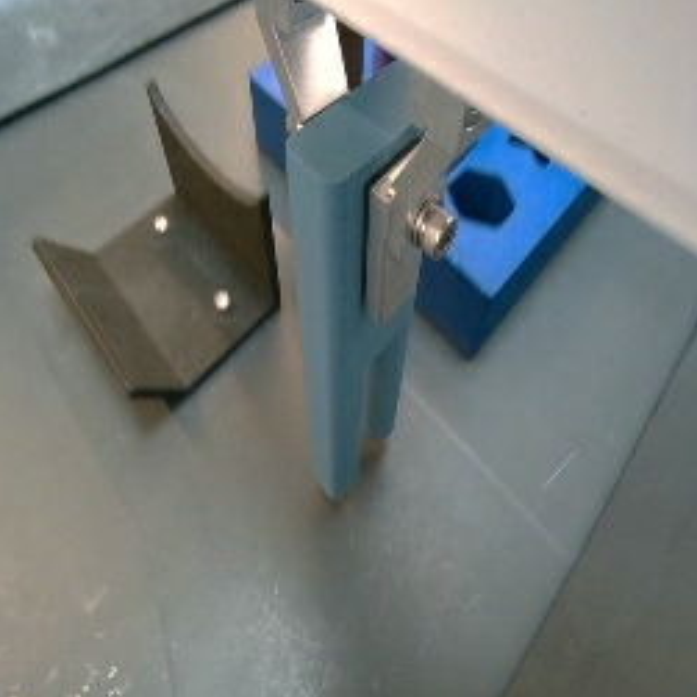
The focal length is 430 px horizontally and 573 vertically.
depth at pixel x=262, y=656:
209mm
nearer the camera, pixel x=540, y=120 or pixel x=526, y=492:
pixel x=540, y=120
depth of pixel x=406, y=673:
208mm
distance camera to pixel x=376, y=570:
227mm
